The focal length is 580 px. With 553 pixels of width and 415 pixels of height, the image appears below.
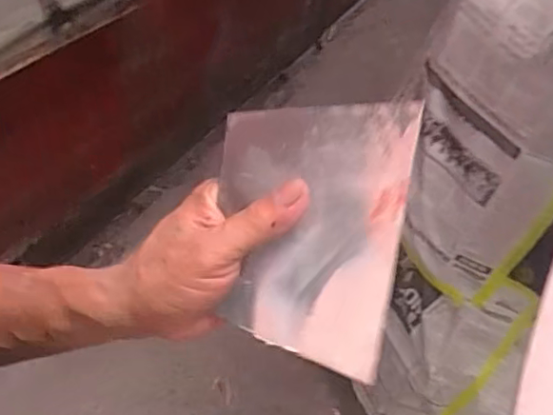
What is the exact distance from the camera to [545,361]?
0.294m

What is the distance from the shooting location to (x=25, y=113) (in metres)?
1.410

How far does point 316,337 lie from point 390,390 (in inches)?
33.91

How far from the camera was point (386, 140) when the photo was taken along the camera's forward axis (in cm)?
28.7

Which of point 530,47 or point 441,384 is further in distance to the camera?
point 441,384

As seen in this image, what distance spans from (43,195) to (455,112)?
106.7 centimetres

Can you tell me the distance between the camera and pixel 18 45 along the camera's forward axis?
3.505 feet

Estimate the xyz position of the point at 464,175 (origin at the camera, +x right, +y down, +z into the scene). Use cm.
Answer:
(26.8, -4.6, 83.2)

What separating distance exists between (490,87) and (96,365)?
3.599ft

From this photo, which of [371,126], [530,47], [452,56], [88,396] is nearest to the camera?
[371,126]

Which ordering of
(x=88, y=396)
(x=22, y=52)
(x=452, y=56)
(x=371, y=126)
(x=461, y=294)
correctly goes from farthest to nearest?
1. (x=88, y=396)
2. (x=22, y=52)
3. (x=461, y=294)
4. (x=452, y=56)
5. (x=371, y=126)

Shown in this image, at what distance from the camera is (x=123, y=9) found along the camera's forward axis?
123.3cm

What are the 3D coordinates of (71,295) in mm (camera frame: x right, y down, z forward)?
(-117, 50, 333)

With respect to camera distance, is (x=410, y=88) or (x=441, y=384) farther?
(x=441, y=384)

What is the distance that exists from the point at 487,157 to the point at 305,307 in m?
0.571

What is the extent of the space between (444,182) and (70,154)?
40.12 inches

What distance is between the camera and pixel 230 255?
0.957 ft

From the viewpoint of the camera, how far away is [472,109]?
80.1cm

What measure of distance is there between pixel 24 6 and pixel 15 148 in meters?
0.475

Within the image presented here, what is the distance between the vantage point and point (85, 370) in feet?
4.561

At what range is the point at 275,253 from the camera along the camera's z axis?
0.312 metres

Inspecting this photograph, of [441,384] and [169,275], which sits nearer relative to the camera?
[169,275]

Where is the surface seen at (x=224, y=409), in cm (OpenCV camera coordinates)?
(-12.7, 49.0, 140.9)
